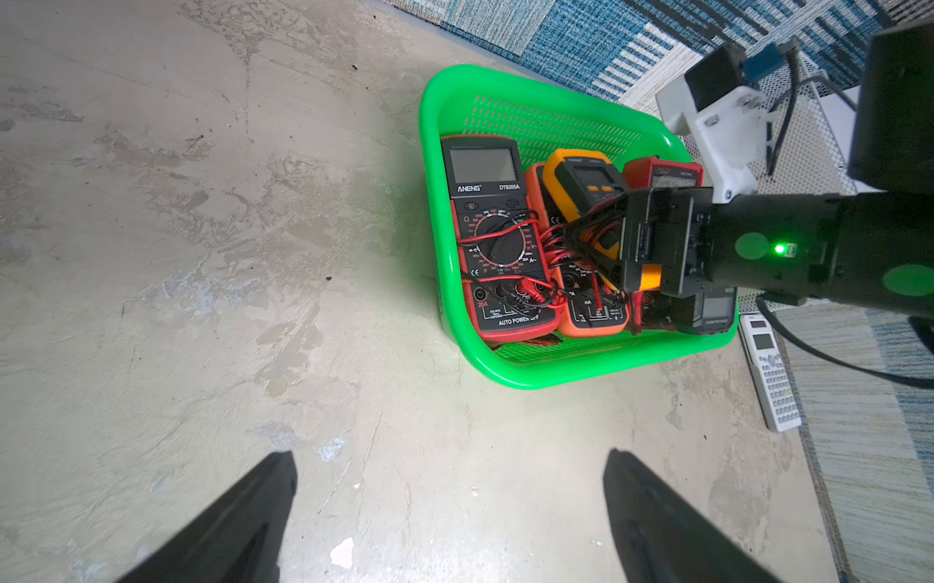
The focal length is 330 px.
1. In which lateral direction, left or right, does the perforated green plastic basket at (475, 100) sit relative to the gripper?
right
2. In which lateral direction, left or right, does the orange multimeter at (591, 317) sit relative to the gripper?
right
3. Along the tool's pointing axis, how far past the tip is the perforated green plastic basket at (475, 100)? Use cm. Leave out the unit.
28.2
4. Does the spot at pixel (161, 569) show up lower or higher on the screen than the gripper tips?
lower
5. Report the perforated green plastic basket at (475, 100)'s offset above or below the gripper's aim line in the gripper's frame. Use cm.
up 9.3
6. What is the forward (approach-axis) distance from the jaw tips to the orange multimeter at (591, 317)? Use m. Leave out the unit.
0.192
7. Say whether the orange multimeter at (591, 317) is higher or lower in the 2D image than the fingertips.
higher
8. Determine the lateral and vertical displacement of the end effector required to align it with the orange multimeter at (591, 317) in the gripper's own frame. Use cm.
right 12.9, down 7.4
